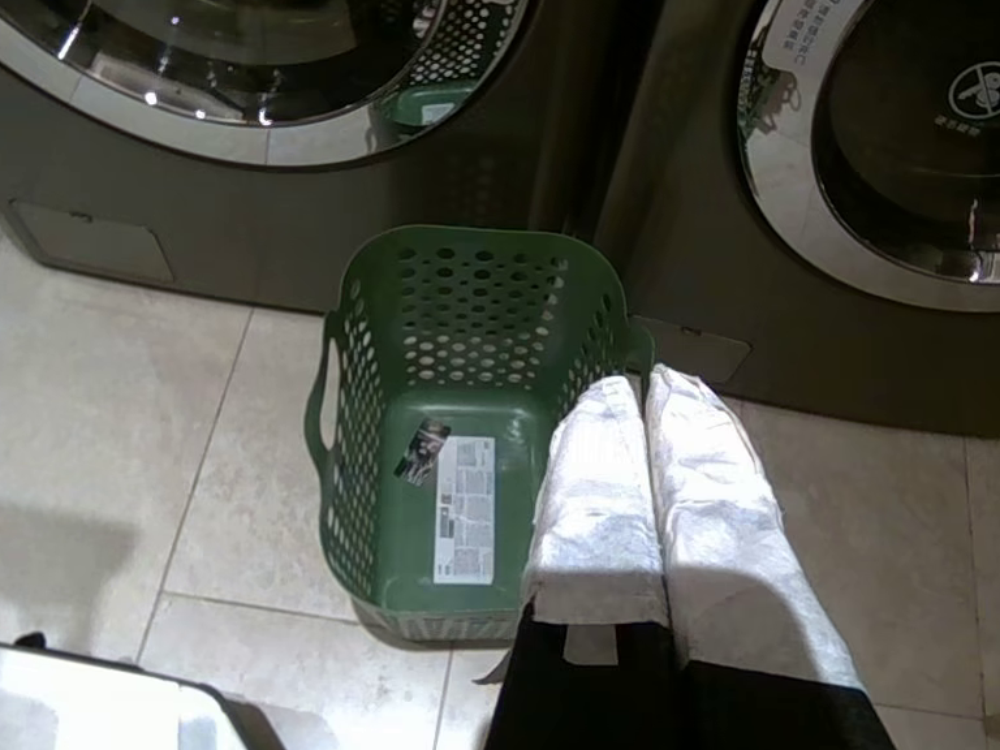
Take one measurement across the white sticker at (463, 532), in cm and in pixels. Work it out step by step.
Real span ≈ 19.0 cm
Opposite edges: (463, 584), (465, 437)
Apparent span = √((465 − 463)² + (584 − 437)²) = 147 px
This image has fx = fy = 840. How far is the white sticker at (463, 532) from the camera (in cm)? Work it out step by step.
Depth = focal length × real span / apparent span = 840 × 19.0 / 147 = 108.6 cm
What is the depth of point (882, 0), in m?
0.601
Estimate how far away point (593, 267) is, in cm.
85.8
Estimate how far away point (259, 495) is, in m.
1.015
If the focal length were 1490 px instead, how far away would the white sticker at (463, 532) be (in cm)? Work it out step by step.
Depth = focal length × real span / apparent span = 1490 × 19.0 / 147 = 192.6 cm
